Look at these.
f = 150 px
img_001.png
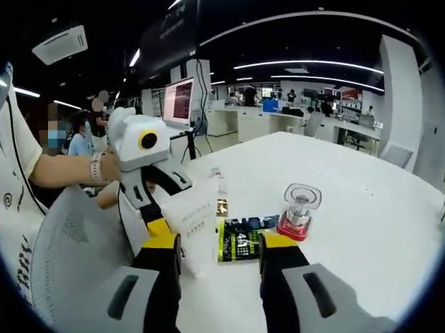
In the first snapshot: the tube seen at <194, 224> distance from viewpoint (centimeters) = 14
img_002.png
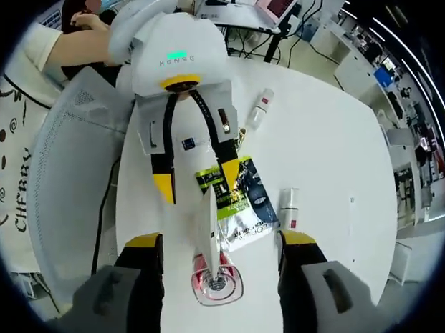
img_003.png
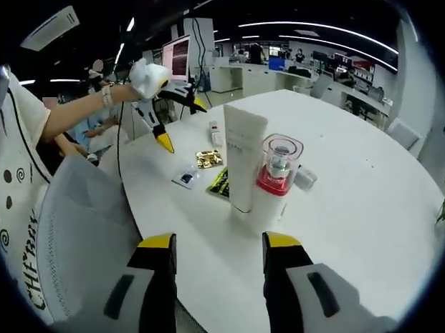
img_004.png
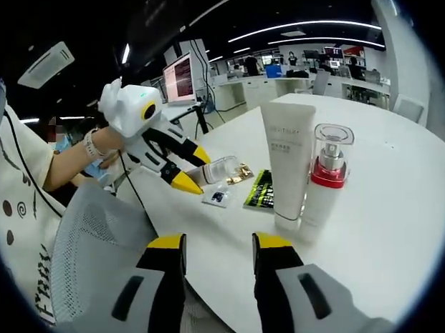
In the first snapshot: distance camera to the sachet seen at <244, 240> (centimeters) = 27
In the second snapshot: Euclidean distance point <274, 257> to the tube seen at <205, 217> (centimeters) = 25
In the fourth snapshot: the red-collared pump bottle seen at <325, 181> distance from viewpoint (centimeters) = 12
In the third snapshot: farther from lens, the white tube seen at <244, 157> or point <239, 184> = point <239, 184>
